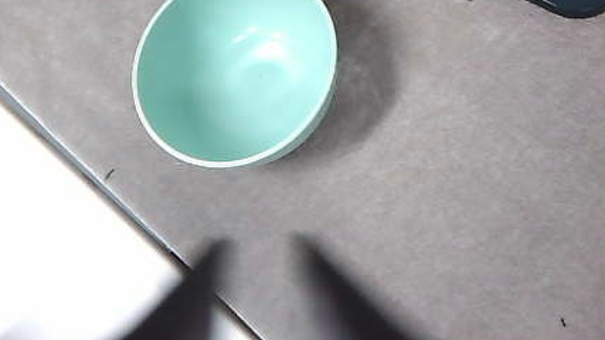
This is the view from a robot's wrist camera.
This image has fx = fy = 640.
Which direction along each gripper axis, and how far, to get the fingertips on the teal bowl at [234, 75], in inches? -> Move 0.6 inches to the left, 2.3 inches down and 10.9 inches forward.
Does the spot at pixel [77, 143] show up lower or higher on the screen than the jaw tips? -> In the image, the spot at pixel [77, 143] appears higher than the jaw tips.
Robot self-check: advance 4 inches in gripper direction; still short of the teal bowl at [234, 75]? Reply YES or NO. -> YES
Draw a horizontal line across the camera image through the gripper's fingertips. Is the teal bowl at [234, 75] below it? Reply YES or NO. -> NO.
